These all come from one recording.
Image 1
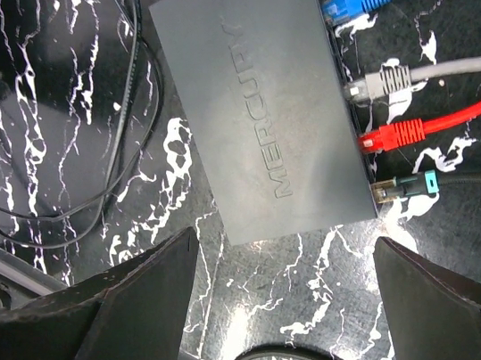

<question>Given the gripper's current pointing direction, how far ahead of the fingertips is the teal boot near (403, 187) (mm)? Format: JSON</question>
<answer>{"answer_mm": 45}</answer>
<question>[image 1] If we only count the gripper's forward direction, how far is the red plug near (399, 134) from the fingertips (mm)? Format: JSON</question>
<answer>{"answer_mm": 65}</answer>
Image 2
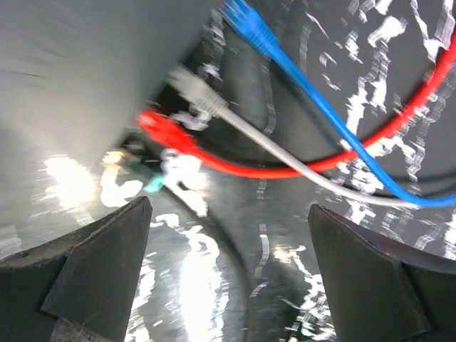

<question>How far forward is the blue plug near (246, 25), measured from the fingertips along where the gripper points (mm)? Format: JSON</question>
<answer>{"answer_mm": 71}</answer>
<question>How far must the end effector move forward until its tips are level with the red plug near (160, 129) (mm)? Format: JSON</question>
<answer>{"answer_mm": 39}</answer>
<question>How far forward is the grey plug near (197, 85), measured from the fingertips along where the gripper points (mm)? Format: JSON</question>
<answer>{"answer_mm": 54}</answer>
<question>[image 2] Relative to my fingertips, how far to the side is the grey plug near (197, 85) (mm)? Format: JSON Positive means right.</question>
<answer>{"right_mm": -17}</answer>
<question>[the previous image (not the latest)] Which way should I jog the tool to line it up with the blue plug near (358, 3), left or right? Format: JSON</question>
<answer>{"answer": "right"}</answer>
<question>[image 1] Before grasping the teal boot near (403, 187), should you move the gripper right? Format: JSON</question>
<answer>{"answer": true}</answer>
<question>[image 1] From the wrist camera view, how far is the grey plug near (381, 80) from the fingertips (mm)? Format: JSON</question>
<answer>{"answer_mm": 102}</answer>
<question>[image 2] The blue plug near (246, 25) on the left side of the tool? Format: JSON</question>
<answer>{"answer": false}</answer>
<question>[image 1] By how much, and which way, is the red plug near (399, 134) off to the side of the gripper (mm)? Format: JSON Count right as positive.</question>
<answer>{"right_mm": 62}</answer>
